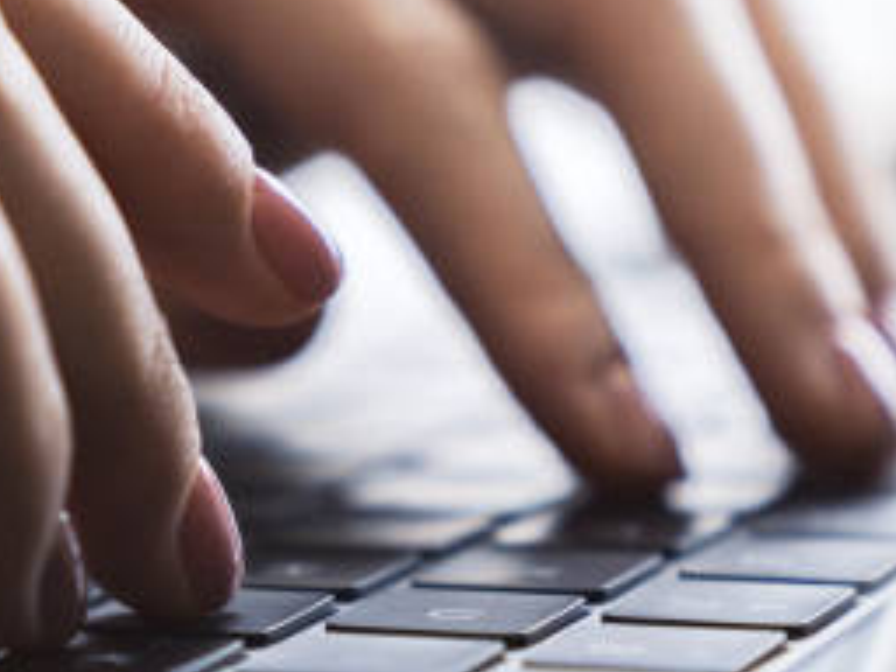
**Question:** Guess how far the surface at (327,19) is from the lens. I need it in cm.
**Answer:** around 31 cm

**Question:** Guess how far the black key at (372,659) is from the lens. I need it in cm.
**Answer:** around 22 cm

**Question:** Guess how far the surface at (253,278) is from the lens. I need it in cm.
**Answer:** around 24 cm

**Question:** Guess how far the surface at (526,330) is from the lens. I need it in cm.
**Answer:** around 29 cm

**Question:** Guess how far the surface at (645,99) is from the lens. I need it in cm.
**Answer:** around 31 cm

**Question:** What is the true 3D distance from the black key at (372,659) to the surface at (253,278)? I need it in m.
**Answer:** around 0.03 m

